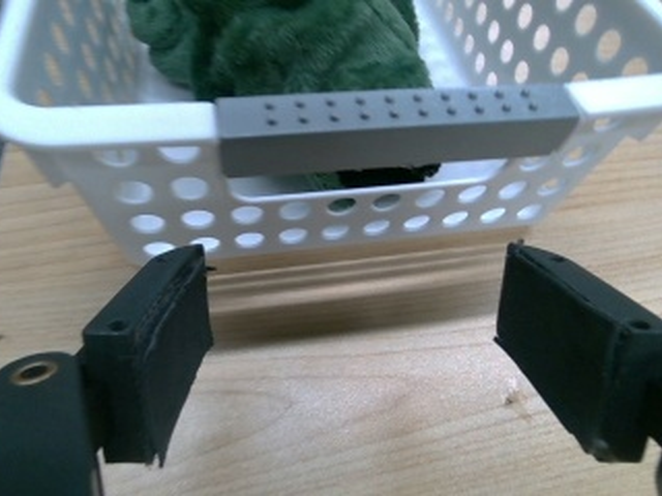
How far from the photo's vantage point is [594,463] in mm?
135

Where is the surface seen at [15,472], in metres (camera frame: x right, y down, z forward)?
(-0.034, 0.024, 0.046)

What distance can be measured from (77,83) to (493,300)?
15.1 centimetres

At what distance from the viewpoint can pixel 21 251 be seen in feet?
0.501

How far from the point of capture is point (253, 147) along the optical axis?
0.091 metres

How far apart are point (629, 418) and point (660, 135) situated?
0.197 metres

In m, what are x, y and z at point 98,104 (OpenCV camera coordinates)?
(-0.076, -0.047, 0.142)

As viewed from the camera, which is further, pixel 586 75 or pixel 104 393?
pixel 586 75

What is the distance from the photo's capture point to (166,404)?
7.6 centimetres

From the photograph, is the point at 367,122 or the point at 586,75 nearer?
the point at 367,122

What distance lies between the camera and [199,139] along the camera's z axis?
0.286ft

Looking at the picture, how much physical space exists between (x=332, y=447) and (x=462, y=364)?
5.0cm

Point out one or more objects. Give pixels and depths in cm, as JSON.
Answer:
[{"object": "green cloth", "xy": [284, 42], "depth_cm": 12.6}]

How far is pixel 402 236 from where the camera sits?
6.33 inches

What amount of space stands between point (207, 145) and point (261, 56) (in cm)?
5.4

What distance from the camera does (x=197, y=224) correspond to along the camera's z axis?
0.130 meters

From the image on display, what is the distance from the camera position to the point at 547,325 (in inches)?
3.43

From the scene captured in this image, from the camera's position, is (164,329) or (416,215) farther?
(416,215)
